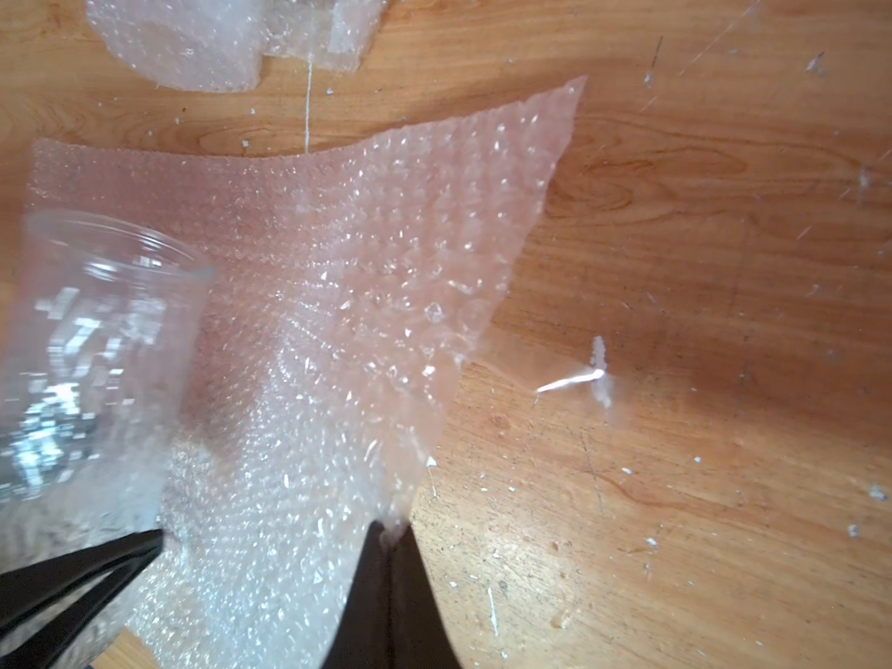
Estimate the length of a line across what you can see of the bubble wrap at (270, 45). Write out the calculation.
Actual size ≈ 14.0 cm
Edge pixels: (107, 45), (368, 45)
Size in the image = 368 − 107 = 261 px
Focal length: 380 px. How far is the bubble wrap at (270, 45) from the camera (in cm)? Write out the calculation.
Depth = focal length × actual size / size in the image = 380 × 14.0 / 261 = 20.4 cm
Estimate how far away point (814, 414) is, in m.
0.135
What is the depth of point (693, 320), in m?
0.148
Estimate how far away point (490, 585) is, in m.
0.177
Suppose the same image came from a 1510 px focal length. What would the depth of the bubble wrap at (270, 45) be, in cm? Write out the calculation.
Depth = focal length × actual size / size in the image = 1510 × 14.0 / 261 = 81.0 cm
